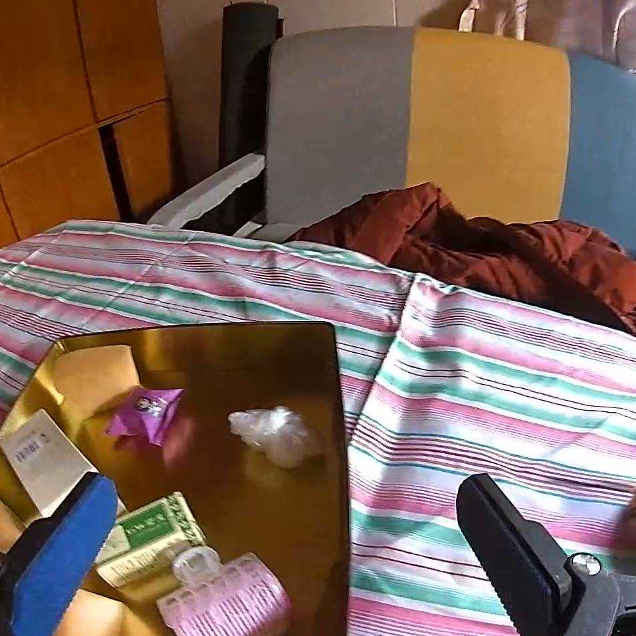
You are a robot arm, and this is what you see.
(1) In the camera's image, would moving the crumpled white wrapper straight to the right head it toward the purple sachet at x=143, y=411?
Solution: No
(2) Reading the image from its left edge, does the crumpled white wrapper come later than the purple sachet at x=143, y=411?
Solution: Yes
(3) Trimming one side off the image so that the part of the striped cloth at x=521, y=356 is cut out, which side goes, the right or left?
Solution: Right
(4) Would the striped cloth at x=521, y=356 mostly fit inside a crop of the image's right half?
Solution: Yes
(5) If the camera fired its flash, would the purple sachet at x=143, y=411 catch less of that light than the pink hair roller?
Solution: Yes
